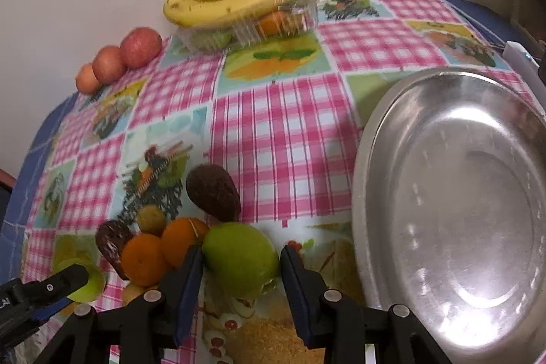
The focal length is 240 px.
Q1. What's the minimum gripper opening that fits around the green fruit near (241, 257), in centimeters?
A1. 3.5

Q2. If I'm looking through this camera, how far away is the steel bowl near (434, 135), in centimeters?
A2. 13.0

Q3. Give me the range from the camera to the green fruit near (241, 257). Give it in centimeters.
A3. 11.4

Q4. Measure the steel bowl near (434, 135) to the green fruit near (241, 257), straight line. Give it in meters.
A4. 0.165

